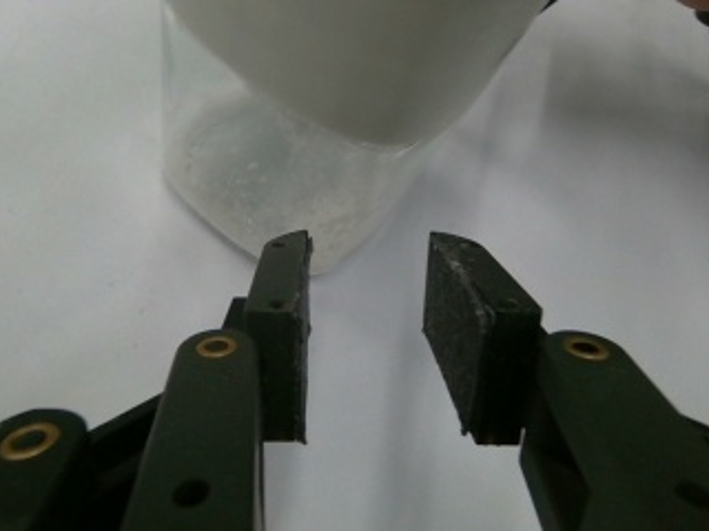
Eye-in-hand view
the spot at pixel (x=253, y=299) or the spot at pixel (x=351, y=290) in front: The spot at pixel (x=253, y=299)
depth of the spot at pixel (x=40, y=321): 12.2 cm
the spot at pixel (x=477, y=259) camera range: 9.5 cm
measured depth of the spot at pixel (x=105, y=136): 15.2 cm
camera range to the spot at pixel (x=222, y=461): 5.2 cm
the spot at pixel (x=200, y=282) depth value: 14.1 cm
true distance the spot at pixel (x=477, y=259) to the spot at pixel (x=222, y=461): 6.2 cm
